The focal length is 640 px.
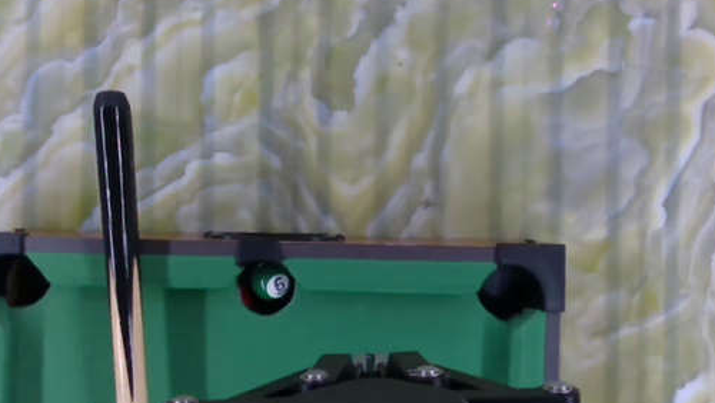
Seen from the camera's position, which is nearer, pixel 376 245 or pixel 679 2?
pixel 376 245

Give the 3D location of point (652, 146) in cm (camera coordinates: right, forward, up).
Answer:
(20.5, 44.3, 3.8)

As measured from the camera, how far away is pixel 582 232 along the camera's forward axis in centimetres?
44.4

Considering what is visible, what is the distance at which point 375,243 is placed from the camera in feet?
1.28

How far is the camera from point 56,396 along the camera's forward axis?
1.304 feet

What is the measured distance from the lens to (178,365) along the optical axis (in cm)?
39.4

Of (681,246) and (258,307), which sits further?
(681,246)

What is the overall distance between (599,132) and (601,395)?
18.2 cm

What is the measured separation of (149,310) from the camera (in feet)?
1.29

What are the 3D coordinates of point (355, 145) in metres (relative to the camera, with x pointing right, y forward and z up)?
(-0.001, 0.449, 0.039)

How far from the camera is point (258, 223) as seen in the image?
1.480 ft

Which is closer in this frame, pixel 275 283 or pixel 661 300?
pixel 275 283

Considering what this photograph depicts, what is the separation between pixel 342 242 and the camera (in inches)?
15.89

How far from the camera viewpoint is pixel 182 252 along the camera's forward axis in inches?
14.92

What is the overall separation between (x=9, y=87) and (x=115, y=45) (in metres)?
0.08

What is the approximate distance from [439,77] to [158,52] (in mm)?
196

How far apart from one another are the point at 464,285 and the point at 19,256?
260 millimetres

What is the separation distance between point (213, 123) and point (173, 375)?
169 millimetres

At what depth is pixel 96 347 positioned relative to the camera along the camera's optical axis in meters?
0.40

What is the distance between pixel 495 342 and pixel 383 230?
10.9cm

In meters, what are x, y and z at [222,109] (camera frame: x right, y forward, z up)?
(-0.094, 0.452, 0.064)
